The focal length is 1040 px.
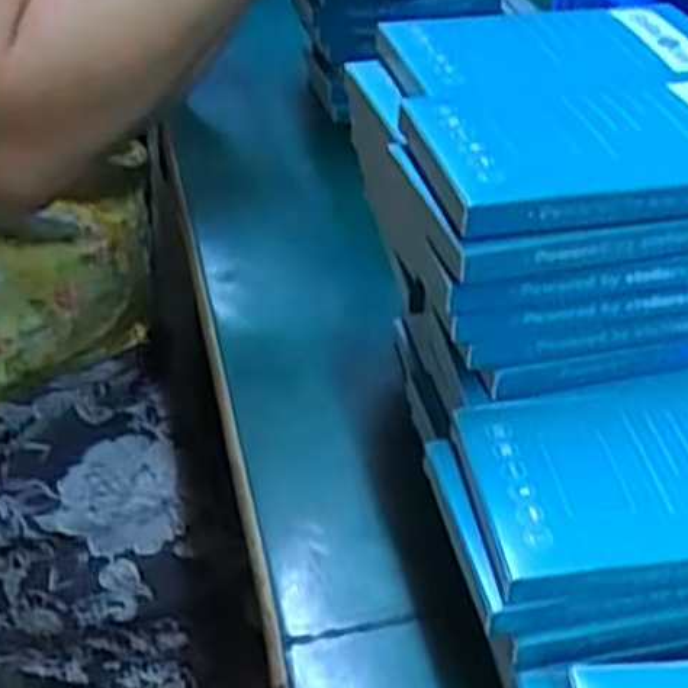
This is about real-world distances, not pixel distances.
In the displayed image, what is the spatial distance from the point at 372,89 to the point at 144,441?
12.83 inches

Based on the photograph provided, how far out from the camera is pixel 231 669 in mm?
611

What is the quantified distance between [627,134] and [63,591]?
444 mm

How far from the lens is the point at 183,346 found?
79.4cm

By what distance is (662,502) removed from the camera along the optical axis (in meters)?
0.317

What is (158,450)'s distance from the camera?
2.192ft

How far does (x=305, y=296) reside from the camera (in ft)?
1.936

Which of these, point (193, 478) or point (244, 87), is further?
point (244, 87)

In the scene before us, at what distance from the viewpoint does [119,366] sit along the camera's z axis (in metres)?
0.722

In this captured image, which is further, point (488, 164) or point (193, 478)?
point (193, 478)

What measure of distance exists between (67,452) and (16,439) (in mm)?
31

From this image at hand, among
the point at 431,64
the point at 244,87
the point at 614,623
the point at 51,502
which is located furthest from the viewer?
the point at 244,87

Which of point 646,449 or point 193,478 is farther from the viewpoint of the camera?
point 193,478

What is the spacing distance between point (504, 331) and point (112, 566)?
14.49 inches

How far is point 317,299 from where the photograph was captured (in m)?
0.589

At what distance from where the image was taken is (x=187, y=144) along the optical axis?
23.89 inches

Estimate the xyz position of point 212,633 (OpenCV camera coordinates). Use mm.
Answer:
(-77, 171, 614)

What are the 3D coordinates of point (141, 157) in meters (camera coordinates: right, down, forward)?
(-0.141, -0.131, 0.747)

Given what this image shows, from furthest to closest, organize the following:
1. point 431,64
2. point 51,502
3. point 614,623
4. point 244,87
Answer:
point 244,87, point 51,502, point 431,64, point 614,623

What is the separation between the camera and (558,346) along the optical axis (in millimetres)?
353

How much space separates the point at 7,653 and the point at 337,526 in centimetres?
32.4

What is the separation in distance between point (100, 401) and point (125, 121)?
0.226 metres

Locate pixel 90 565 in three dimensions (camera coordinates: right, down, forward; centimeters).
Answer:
(-15.1, 13.3, 63.0)
